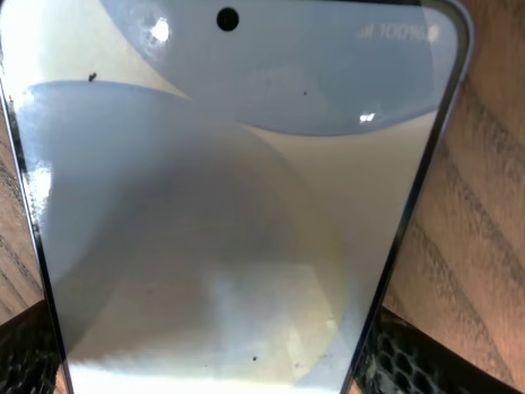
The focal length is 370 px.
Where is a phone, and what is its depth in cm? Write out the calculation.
Location: (215, 213)
Edges: (24, 190), (419, 190)
Apparent size = 419 - 24 = 395 px
Physical size: about 7.6 cm
Distance = focal length * physical size / apparent size = 370 * 7.6 / 395 = 7.1 cm
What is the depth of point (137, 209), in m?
0.072
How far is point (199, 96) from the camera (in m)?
0.063
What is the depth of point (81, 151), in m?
0.067
